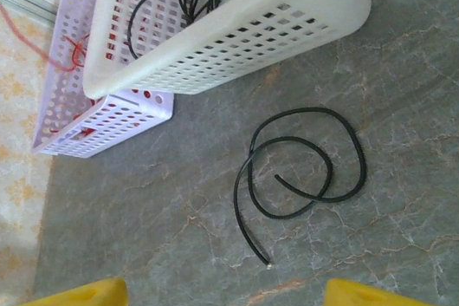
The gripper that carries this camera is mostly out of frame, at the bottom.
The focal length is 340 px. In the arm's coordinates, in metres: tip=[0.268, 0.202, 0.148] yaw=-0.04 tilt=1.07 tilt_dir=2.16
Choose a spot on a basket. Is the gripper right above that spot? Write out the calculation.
Basket: at (305, 5)
Where the gripper would land: (408, 289)
Error right in the image ~ -0.003 m
Error up in the image ~ 0.146 m
Image right, in the arm's axes = (cos(yaw), sin(yaw)) = (cos(-0.04), sin(-0.04)) = (0.999, -0.040)
Image up, in the arm's axes = (-sin(yaw), cos(yaw)) = (0.040, 0.999)
Move = error right * image right + error up * image up = -0.003 * (0.999, -0.040) + 0.146 * (0.040, 0.999) = (0.003, 0.146) m
Target = tip + move = (0.268, 0.202) + (0.003, 0.146) = (0.271, 0.348) m
Length of the move = sqrt(0.003**2 + 0.146**2) = 0.146 m
Lined up (within 0.02 m)? 0.146 >= 0.02, so no
